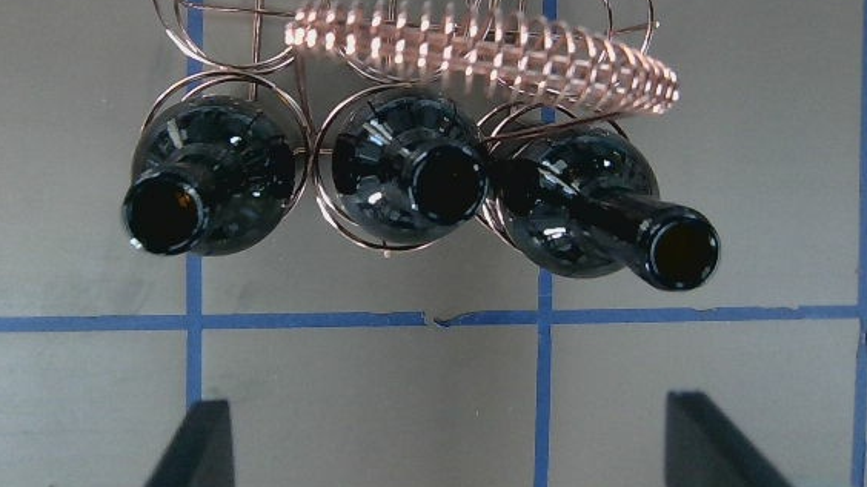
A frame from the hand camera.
Which way, up or down in the wrist camera picture, should the jaws move so they point straight at the bottle near (211, 188)? Answer: Up.
Quick check: fingertips to the bottle near (211, 188), along the approach axis, how far? Answer: 66 millimetres.
Gripper needs to go left or right to reach the bottle near (211, 188)? Answer: Left.
